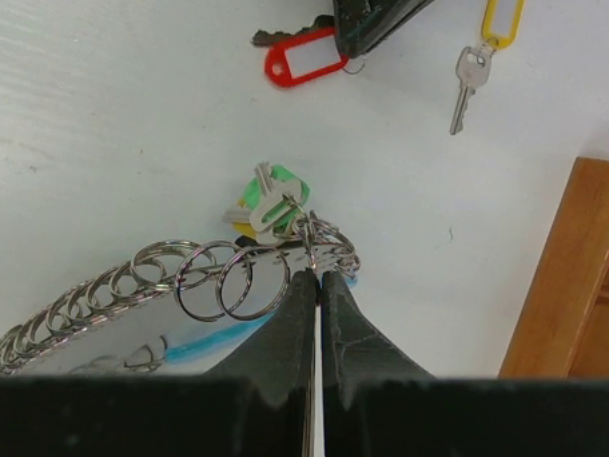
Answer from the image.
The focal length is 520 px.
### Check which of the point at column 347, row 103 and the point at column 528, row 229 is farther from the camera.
The point at column 528, row 229

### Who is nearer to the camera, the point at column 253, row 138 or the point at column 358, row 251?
The point at column 253, row 138

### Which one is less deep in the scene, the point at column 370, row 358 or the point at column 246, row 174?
The point at column 370, row 358

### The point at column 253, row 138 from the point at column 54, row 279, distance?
4.5 inches

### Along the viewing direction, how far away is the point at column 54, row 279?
9.5 inches

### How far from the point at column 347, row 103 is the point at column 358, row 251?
3.4 inches

